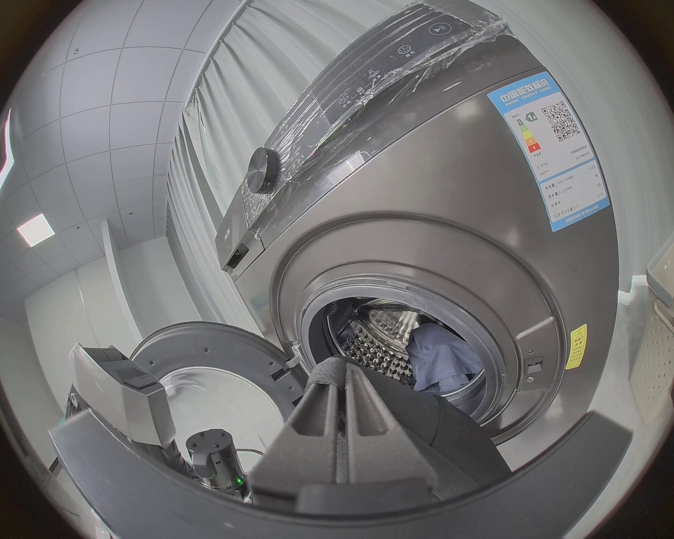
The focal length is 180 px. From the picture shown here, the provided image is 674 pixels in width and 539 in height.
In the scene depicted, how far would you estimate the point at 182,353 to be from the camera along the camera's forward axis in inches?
10.22

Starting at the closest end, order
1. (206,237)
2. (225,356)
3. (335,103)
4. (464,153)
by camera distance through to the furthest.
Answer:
(464,153) → (335,103) → (225,356) → (206,237)

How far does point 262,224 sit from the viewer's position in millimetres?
248

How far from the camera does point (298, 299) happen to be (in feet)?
0.95

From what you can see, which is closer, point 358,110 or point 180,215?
point 358,110

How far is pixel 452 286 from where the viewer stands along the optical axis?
15.2 centimetres

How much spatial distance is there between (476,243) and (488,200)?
35 mm

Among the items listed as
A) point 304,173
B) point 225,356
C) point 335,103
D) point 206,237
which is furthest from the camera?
point 206,237

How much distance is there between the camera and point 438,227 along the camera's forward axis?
0.450 ft

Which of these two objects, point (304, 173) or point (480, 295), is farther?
point (304, 173)

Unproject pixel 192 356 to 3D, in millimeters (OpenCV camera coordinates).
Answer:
(-272, 164, 266)

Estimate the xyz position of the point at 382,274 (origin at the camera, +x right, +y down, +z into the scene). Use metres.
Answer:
(0.048, 0.006, 0.190)

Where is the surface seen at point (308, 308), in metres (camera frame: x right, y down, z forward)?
(-0.043, 0.059, 0.269)

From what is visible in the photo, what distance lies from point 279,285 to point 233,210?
164mm

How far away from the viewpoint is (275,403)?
30.6cm

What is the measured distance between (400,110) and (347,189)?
0.273 feet

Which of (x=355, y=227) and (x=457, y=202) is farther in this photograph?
(x=355, y=227)

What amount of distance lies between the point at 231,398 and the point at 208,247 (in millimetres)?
1702

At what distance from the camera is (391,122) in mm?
118

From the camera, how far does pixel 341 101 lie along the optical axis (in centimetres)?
12.7

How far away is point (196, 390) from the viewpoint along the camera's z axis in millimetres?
264

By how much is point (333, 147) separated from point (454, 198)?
11.4 cm

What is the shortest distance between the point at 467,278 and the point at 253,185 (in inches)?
10.31
